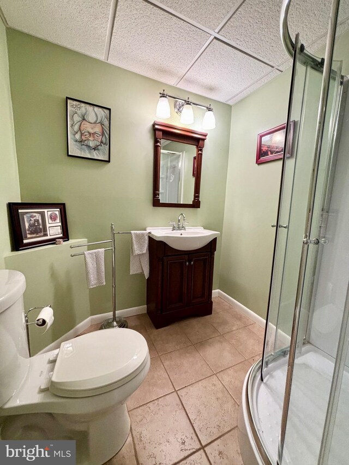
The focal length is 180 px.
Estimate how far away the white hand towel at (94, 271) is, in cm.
146.3
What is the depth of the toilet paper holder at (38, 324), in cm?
80.9
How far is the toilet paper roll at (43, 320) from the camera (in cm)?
84.0
